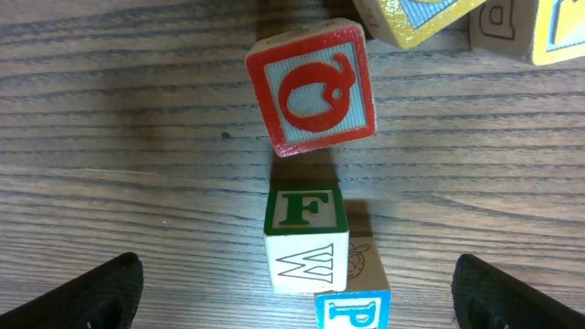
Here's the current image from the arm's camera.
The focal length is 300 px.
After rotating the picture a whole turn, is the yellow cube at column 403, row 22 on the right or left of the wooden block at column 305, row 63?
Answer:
right
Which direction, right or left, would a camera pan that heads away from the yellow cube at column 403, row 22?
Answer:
left
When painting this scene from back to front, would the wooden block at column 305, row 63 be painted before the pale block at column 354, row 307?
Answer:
no
